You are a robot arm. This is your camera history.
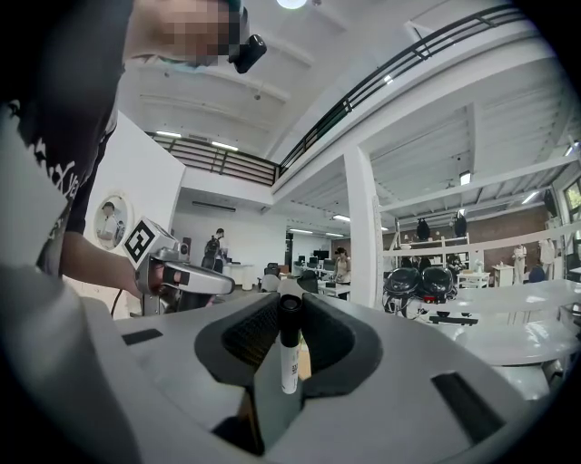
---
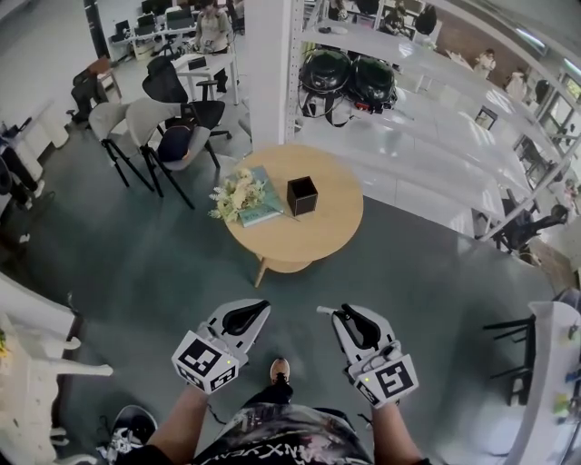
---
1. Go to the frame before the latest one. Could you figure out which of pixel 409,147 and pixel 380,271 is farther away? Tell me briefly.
Probably pixel 409,147.
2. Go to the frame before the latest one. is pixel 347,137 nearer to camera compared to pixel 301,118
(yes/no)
yes
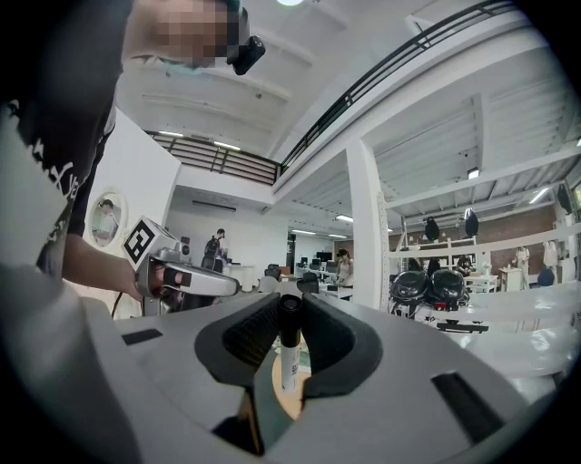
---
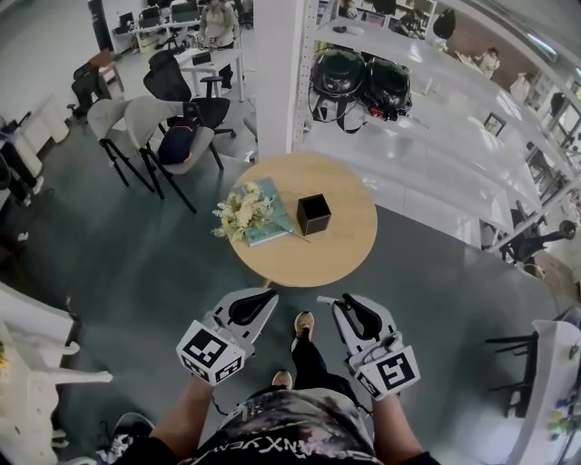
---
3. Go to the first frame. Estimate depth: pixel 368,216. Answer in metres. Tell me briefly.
It's 1.19 m away.
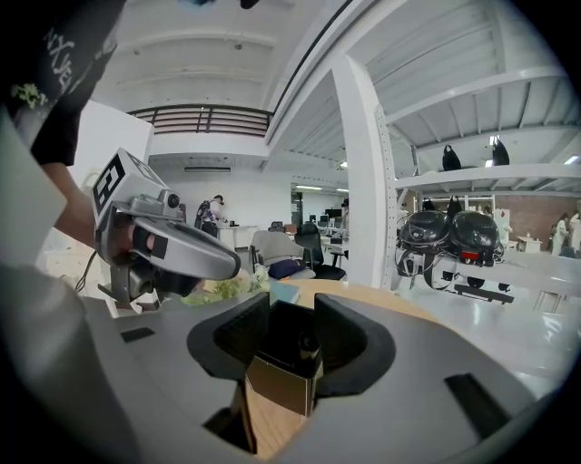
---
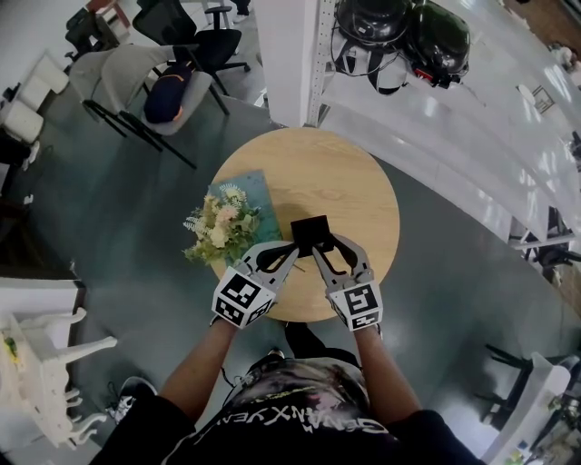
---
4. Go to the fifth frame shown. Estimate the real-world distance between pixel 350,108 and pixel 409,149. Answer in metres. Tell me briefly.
approx 2.70 m
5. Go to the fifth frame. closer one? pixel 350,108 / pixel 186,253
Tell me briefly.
That would be pixel 186,253.
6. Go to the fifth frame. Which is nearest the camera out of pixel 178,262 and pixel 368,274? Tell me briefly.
Going with pixel 178,262.
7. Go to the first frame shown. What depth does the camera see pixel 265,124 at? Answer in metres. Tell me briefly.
The depth is 4.72 m.
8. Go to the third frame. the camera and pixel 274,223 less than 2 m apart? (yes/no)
no
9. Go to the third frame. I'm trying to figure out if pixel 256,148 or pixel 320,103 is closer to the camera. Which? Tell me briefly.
That would be pixel 320,103.
